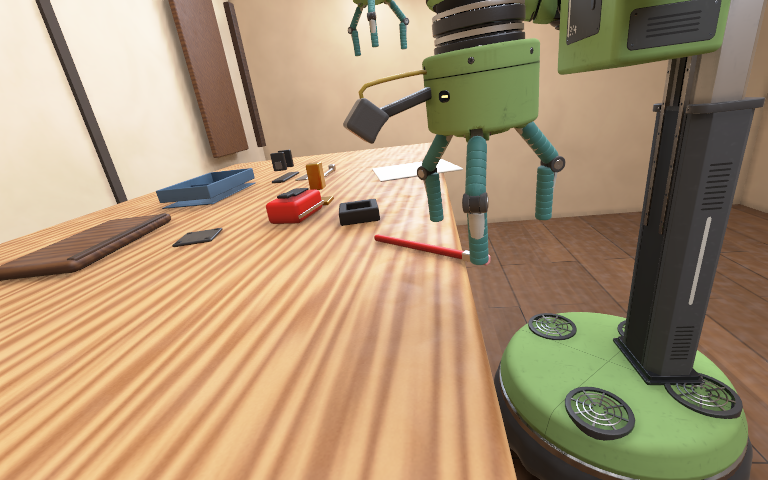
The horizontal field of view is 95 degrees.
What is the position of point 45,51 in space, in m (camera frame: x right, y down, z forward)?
(-1.154, -0.643, 1.201)

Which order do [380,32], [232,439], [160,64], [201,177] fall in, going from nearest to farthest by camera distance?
[232,439], [201,177], [160,64], [380,32]

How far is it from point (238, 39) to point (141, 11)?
2.038ft

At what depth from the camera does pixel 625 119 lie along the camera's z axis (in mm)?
2369

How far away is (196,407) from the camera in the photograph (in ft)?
0.738

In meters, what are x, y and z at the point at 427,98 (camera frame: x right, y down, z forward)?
(0.032, -0.103, 0.256)

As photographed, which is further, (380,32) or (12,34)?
(380,32)

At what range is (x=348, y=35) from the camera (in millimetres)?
2368

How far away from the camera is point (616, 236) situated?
222.7cm

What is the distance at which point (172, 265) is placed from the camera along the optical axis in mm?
470

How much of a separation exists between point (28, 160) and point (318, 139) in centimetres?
172.4

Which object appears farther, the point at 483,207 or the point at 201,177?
the point at 201,177

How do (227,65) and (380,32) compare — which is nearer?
(227,65)

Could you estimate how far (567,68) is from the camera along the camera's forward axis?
758 mm

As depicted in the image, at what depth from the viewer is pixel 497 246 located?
2.303 meters

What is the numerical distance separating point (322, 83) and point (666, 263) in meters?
2.333

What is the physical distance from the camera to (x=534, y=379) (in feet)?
3.002

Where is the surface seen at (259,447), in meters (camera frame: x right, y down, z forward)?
(-0.068, 0.113, 0.192)

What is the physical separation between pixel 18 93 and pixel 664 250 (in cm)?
186.4

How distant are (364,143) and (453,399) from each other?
8.370ft

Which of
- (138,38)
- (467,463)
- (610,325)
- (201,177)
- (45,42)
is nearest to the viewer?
(467,463)

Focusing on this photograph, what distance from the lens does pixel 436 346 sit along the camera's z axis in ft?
0.828

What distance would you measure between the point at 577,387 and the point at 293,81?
249.0 cm
